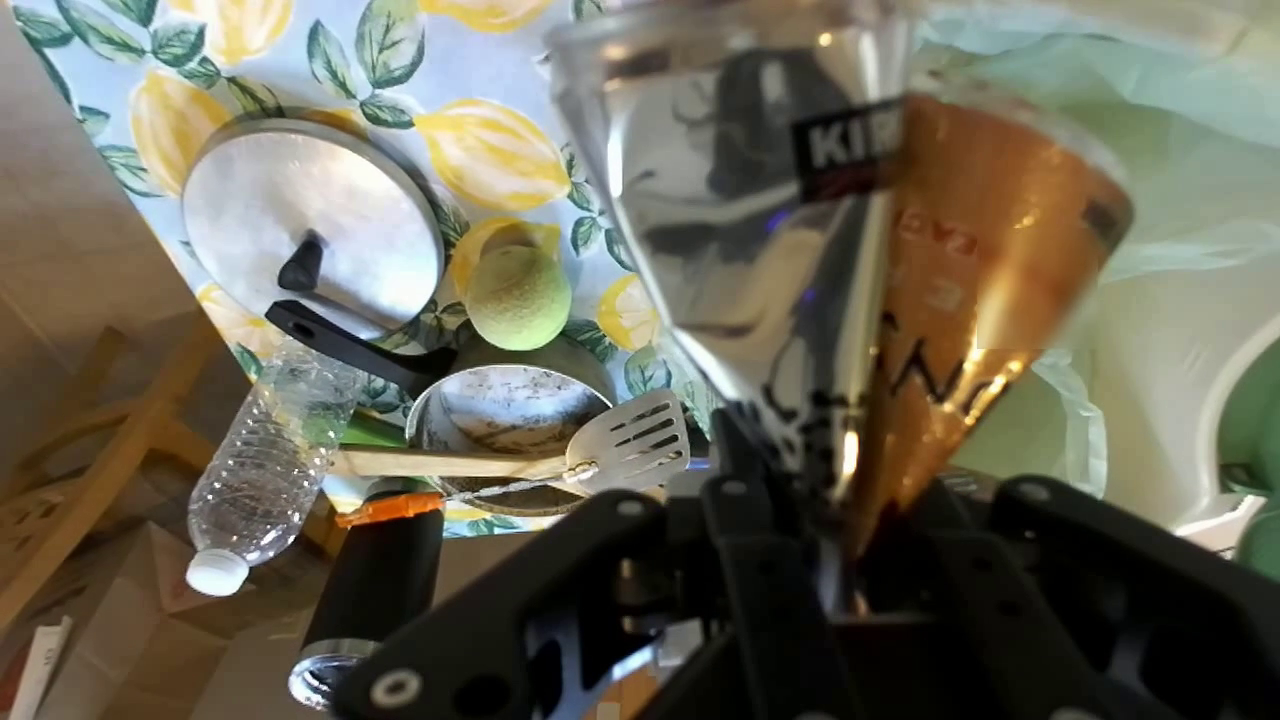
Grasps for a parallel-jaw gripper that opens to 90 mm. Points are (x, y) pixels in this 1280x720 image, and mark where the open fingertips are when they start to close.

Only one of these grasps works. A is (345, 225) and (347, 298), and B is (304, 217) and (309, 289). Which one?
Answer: B

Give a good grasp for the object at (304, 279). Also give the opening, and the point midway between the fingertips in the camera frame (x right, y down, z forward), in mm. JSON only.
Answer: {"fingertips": [[277, 238], [341, 273]], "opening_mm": 41, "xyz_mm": [-208, -68, 456]}

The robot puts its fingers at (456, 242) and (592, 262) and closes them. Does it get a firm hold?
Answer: No

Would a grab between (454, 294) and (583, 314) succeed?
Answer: Yes

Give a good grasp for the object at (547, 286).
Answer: [[453, 276], [585, 307]]

